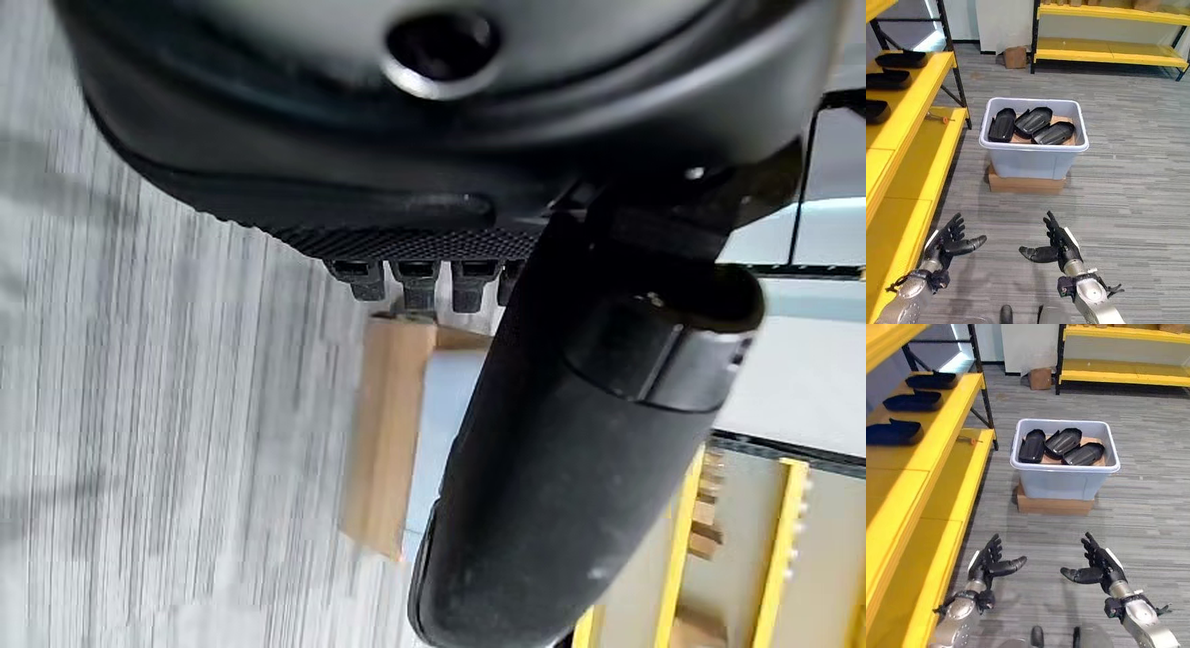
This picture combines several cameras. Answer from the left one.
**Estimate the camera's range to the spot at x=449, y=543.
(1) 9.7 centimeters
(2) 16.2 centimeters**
1

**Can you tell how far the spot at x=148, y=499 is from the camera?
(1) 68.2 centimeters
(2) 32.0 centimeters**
1

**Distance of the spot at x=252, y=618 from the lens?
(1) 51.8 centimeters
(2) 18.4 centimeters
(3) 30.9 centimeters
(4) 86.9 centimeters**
4

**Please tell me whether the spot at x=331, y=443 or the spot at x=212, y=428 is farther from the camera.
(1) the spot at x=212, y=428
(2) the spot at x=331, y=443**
2

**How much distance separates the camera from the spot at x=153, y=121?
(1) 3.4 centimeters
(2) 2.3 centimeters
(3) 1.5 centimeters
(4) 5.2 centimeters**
4

